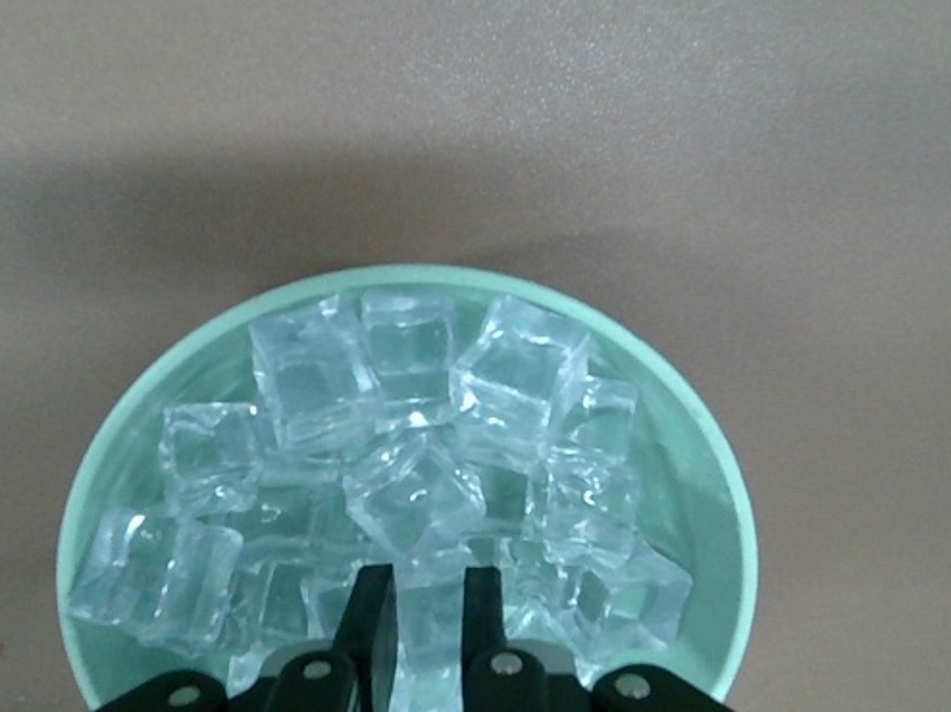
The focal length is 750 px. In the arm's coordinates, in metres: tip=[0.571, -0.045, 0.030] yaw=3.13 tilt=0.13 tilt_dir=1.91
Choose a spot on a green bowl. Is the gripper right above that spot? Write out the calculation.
Green bowl: pixel (693, 510)
Spot straight below the gripper: (428, 607)
Gap right in the picture ≈ 0.055 m
Gap up in the picture ≈ 0.026 m
Picture right, in the arm's axes = (cos(yaw), sin(yaw)) = (cos(3.13), sin(3.13)) = (-1.000, 0.012)
Picture up, in the arm's axes = (-sin(yaw), cos(yaw)) = (-0.012, -1.000)
Move = gap right × picture right + gap up × picture up = 0.055 × (-1.000, 0.012) + 0.026 × (-0.012, -1.000) = (-0.055, -0.025) m
New position = tip + move = (0.571, -0.045) + (-0.055, -0.025) = (0.516, -0.070) m
Length of the move = √((-0.055)² + (-0.025)²) = 0.060 m
Lined up (within 0.02 m)? 0.060 ≥ 0.02, so no
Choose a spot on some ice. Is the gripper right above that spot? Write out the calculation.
Ice: pixel (407, 322)
Spot straight below the gripper: (428, 607)
Gap right in the picture ≈ -0.002 m
Gap up in the picture ≈ 0.065 m
Picture right, in the arm's axes = (cos(yaw), sin(yaw)) = (cos(3.13), sin(3.13)) = (-1.000, 0.012)
Picture up, in the arm's axes = (-sin(yaw), cos(yaw)) = (-0.012, -1.000)
Move = gap right × picture right + gap up × picture up = -0.002 × (-1.000, 0.012) + 0.065 × (-0.012, -1.000) = (0.001, -0.065) m
New position = tip + move = (0.571, -0.045) + (0.001, -0.065) = (0.572, -0.110) m
Length of the move = √(0.001² + (-0.065)²) = 0.065 m
Lined up (within 0.02 m)? 0.065 ≥ 0.02, so no
